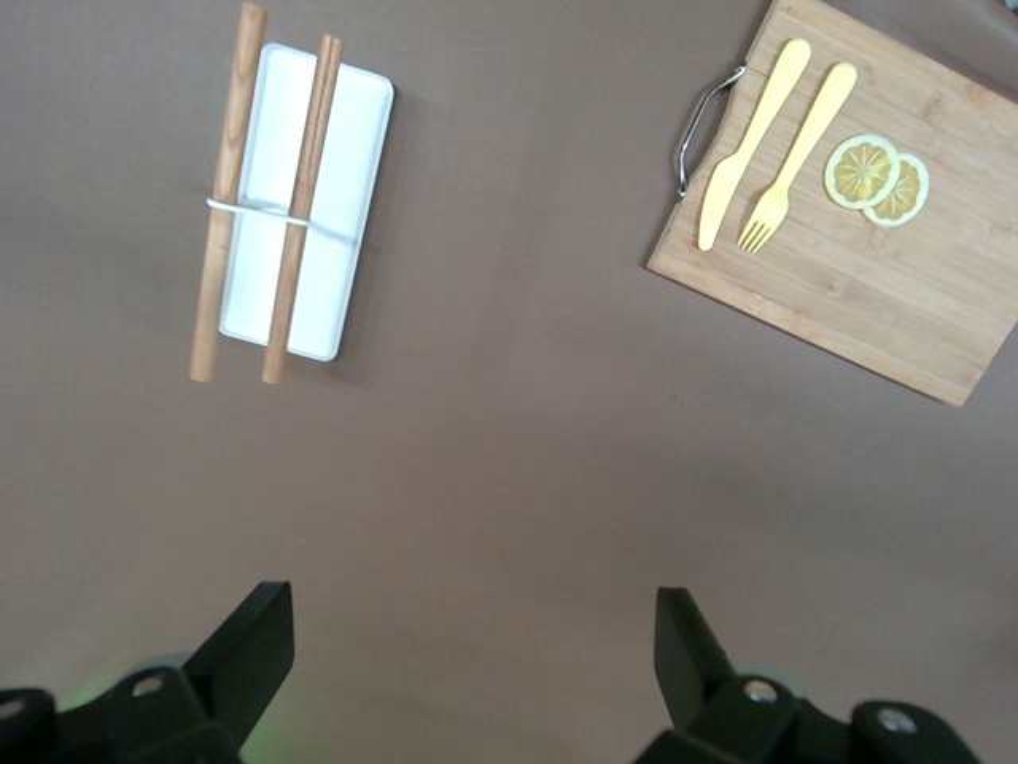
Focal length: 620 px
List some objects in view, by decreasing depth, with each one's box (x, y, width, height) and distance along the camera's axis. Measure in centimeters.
- wooden cutting board: [649, 0, 369, 406], 54.8 cm
- lemon slice: [862, 154, 67, 74], 51.9 cm
- yellow fork: [738, 62, 119, 191], 51.2 cm
- lemon slice: [824, 135, 76, 75], 51.2 cm
- white rectangular tray: [220, 43, 174, 318], 49.4 cm
- yellow knife: [697, 38, 114, 212], 48.5 cm
- wooden stick: [191, 3, 76, 379], 41.3 cm
- wooden stick: [262, 35, 80, 349], 39.6 cm

